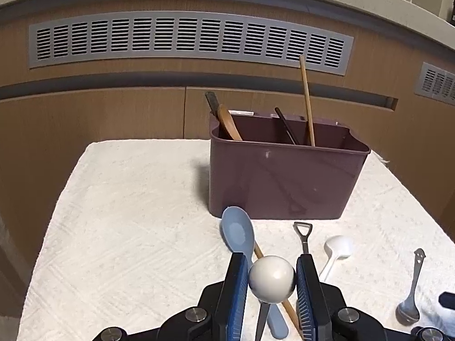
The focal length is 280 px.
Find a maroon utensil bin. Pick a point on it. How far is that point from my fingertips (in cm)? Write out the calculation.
Where the fingertips would meet: pixel (269, 259), depth ~ 13.1 cm
Maroon utensil bin: pixel (277, 180), depth ~ 31.3 cm
Forward = object depth - fingertip depth = 31.3 - 13.1 = 18.2 cm
Right of the fingertips ~ 0.9 cm
Down from the fingertips ~ -4.2 cm
Straight-line distance = sqrt(forward**2 + right**2 + down**2) = sqrt(18.2**2 + 0.9**2 + (-4.2)**2) = 18.7 cm
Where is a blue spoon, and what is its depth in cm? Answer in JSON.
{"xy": [237, 229], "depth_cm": 30.2}
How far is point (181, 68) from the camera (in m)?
0.420
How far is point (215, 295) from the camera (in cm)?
8.9
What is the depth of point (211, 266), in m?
0.272
